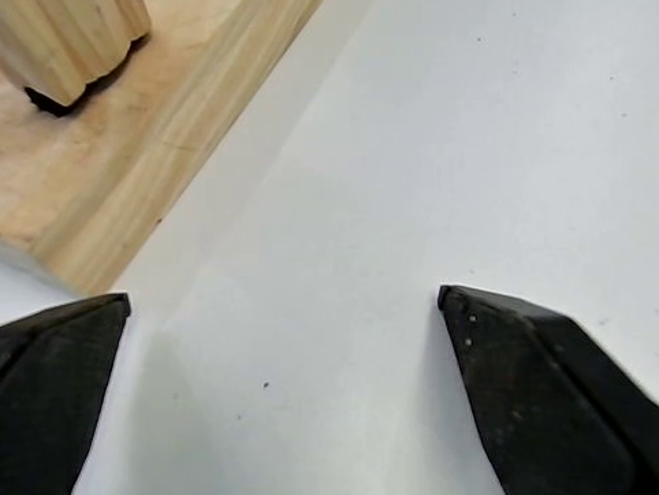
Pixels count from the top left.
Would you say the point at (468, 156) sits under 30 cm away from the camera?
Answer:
Yes
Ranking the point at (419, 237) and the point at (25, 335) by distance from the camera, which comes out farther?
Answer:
The point at (419, 237) is the farther one.
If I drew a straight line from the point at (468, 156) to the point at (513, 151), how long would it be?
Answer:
Around 1.3 cm, point to point.
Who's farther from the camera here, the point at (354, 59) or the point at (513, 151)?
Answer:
the point at (354, 59)
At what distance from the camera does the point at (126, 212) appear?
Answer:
Roughly 10.8 cm from the viewpoint.
